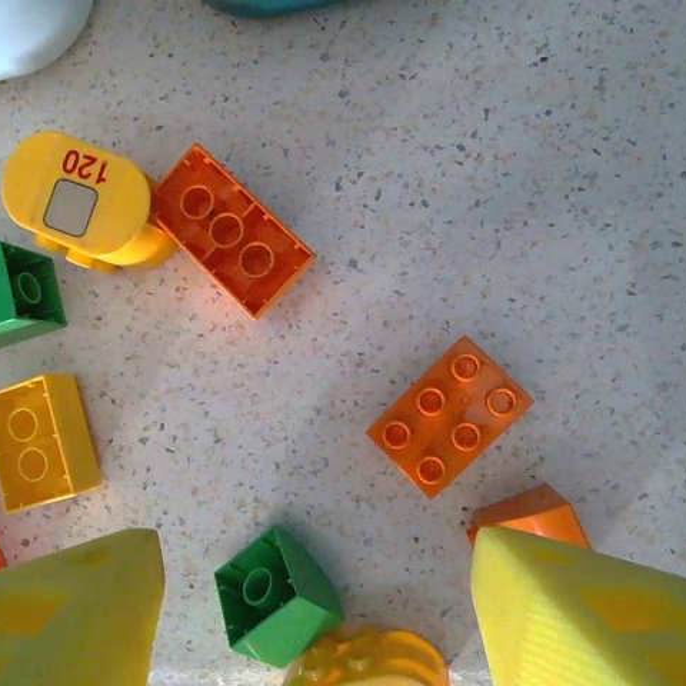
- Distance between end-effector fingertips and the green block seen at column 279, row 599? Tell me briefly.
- About 11.4 centimetres.
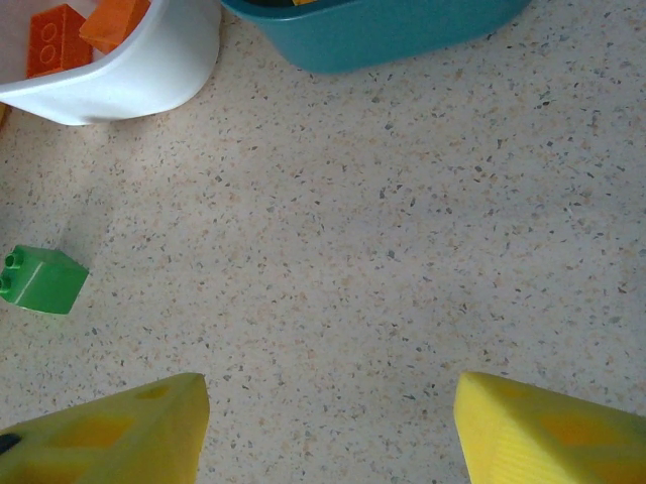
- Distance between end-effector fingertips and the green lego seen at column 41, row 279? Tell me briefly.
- About 22.1 centimetres.
